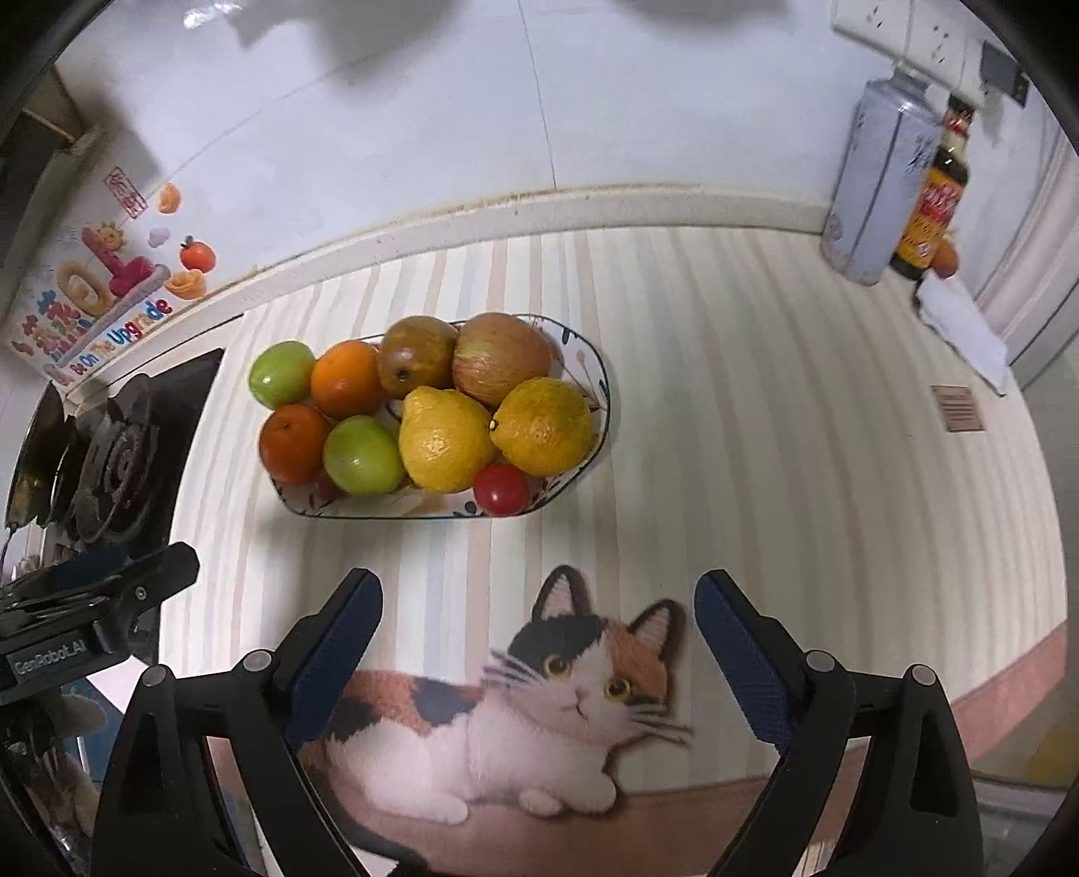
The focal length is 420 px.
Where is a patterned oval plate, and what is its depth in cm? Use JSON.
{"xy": [578, 363], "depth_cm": 28.9}
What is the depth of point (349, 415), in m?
0.293
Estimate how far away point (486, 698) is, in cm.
22.9
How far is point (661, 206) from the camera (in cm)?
35.0
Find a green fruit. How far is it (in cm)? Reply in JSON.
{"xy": [361, 458], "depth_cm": 24.9}
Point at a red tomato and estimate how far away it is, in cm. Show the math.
Location: (500, 488)
Edges: (473, 489), (529, 489)
Apparent size = 529 - 473 = 56 px
Actual size ≈ 3.2 cm
Distance = focal length * actual size / apparent size = 420 * 3.2 / 56 = 24.0 cm
